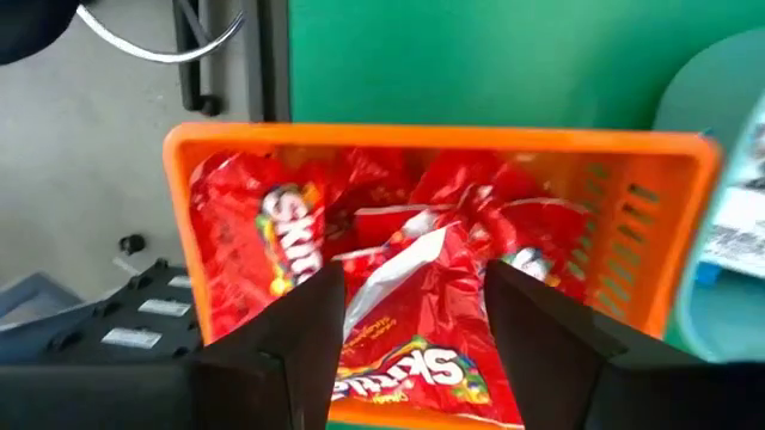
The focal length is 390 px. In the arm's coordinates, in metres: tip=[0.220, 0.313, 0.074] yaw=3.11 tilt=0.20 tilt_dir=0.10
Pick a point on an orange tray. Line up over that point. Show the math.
Orange tray: at (430, 142)
Where the gripper would land: (425, 253)
Gap right in the picture ≈ 0.001 m
Gap up in the picture ≈ 0.037 m
Picture right, in the arm's axes = (cos(yaw), sin(yaw)) = (cos(3.11), sin(3.11)) = (-1.000, 0.032)
Picture up, in the arm's axes = (-sin(yaw), cos(yaw)) = (-0.032, -1.000)
Move = gap right × picture right + gap up × picture up = 0.001 × (-1.000, 0.032) + 0.037 × (-0.032, -1.000) = (-0.002, -0.037) m
Goal = tip + move = (0.220, 0.313) + (-0.002, -0.037) = (0.218, 0.276) m
Length of the move = √((-0.002)² + (-0.037)²) = 0.037 m
Lined up to begin with (within 0.02 m)? 0.037 ≥ 0.02, so no
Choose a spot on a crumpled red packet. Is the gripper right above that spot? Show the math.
Crumpled red packet: at (412, 281)
Where the gripper would land: (425, 253)
Gap right in the picture ≈ -0.003 m
Gap up in the picture ≈ -0.010 m
Picture right, in the arm's axes = (cos(yaw), sin(yaw)) = (cos(3.11), sin(3.11)) = (-1.000, 0.032)
Picture up, in the arm's axes = (-sin(yaw), cos(yaw)) = (-0.032, -1.000)
Move = gap right × picture right + gap up × picture up = -0.003 × (-1.000, 0.032) + (-0.010) × (-0.032, -1.000) = (0.003, 0.010) m
Goal = tip + move = (0.220, 0.313) + (0.003, 0.010) = (0.223, 0.323) m
Length of the move = √(0.003² + 0.010²) = 0.010 m
Lined up (within 0.02 m)? 0.010 < 0.02, so yes
